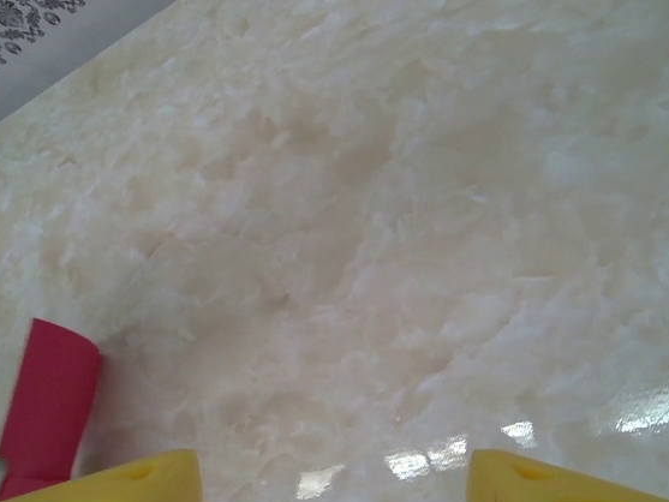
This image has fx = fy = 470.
| estimated depth of the paper @ (49, 396) (mm) | 313 |
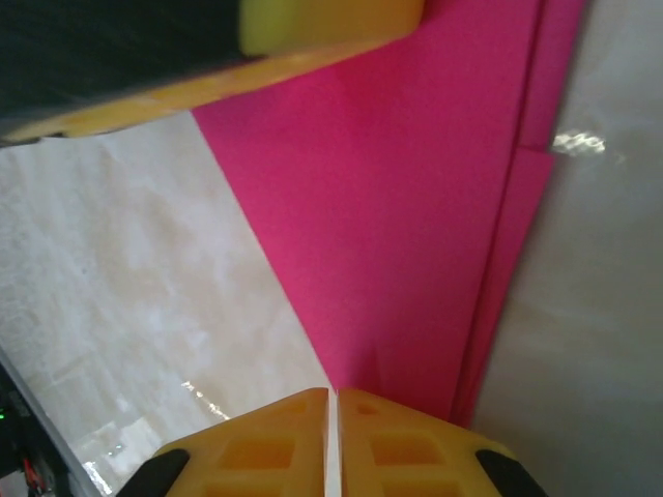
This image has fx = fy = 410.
| estimated depth of the paper @ (414, 207) (mm) | 76 |
